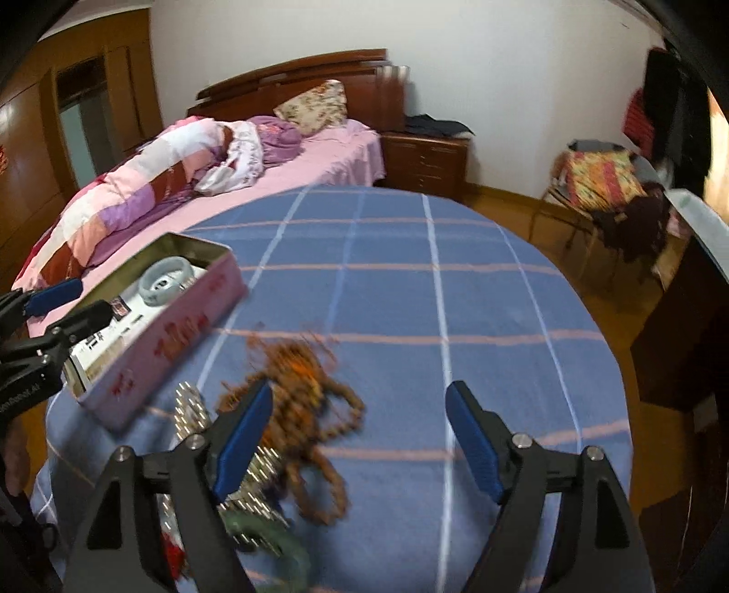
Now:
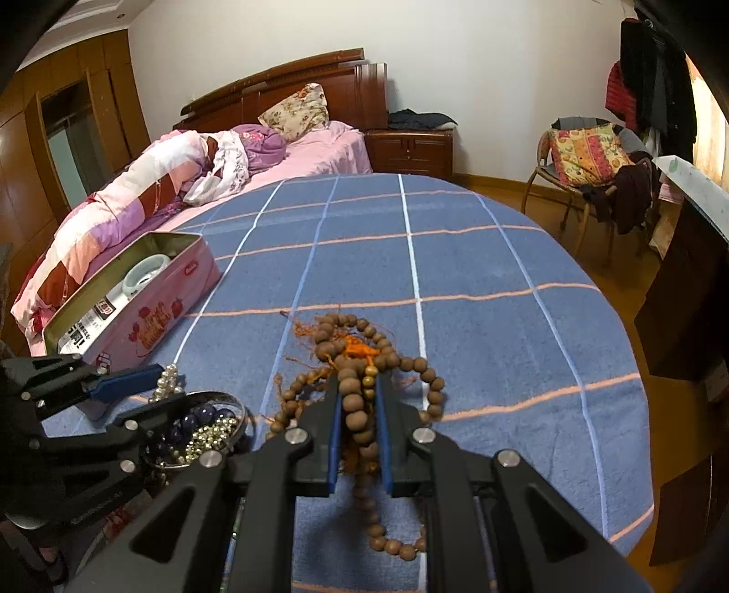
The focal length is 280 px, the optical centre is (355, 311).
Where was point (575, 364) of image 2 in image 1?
[575, 411]
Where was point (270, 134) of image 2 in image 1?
[287, 128]
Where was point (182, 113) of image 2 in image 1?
[198, 97]
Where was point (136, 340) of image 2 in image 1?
[160, 355]
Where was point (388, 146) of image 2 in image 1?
[403, 150]
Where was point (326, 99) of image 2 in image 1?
[345, 97]
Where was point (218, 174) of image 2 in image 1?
[231, 165]
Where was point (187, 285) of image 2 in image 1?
[213, 299]
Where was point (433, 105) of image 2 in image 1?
[451, 112]
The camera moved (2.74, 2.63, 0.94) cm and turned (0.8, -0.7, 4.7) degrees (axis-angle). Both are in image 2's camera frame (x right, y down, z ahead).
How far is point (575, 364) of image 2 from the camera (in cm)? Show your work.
In image 1: (575, 411)
Lens distortion: too large to triangulate
Depth by eye: about 12.4 cm
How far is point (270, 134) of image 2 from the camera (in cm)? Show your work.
In image 1: (287, 128)
Lens distortion: too large to triangulate
Depth by eye: about 110.9 cm
